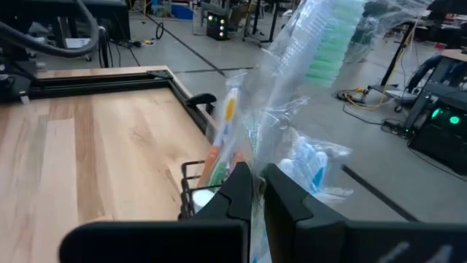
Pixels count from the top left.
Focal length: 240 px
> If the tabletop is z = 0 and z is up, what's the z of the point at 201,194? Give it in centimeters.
10.3cm
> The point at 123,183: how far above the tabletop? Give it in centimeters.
0.0cm
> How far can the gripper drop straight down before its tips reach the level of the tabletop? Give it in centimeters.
20.6cm
